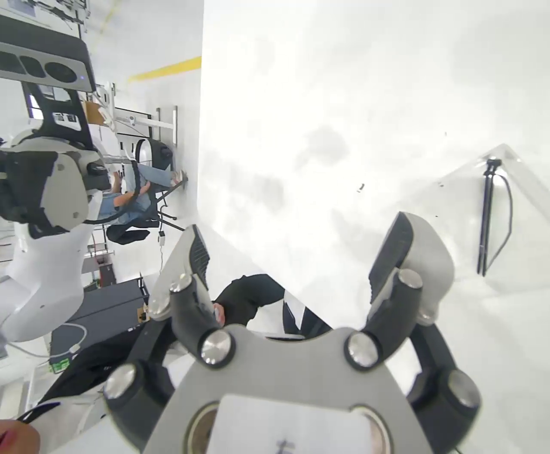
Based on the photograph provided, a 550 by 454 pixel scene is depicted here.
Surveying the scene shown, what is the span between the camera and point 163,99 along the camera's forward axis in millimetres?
2577

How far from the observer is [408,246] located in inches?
3.18

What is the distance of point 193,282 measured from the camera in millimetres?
80

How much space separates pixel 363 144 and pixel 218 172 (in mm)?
354

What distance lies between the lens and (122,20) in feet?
11.400

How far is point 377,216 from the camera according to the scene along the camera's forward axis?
0.722ft

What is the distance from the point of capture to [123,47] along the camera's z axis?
142.61 inches

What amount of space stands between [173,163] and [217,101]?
2.602 m

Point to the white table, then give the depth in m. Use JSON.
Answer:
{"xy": [344, 85], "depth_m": 0.233}

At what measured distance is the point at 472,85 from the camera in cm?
16.0

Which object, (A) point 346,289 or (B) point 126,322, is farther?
(B) point 126,322

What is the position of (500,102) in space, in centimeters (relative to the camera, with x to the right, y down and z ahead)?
(16.5, -8.6, 15.0)

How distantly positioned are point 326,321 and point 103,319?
516.9 cm

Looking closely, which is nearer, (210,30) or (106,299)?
(210,30)

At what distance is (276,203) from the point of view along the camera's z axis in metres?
0.330

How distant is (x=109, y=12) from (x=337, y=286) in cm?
694.2

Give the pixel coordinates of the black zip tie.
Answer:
(485, 223)

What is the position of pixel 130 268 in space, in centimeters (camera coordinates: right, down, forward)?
(-388.1, 135.9, 461.1)

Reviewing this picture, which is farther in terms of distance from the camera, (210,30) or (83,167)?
(210,30)
